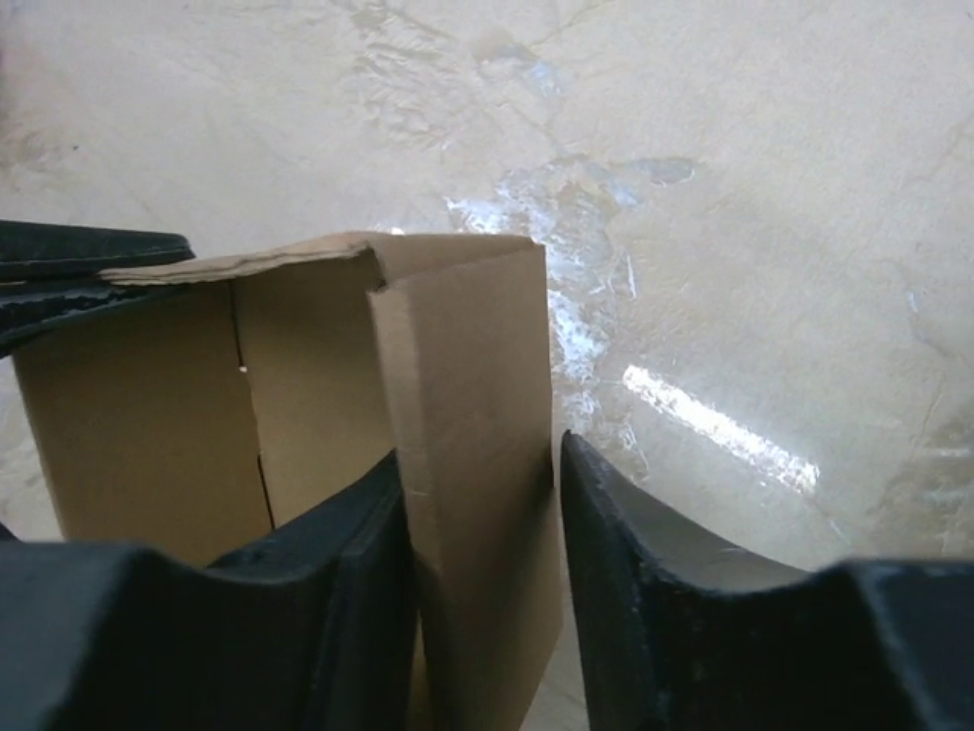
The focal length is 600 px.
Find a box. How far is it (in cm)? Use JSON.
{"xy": [201, 414], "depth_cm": 17.7}
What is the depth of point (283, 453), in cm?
19.2
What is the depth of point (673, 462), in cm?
25.4
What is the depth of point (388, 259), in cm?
8.7
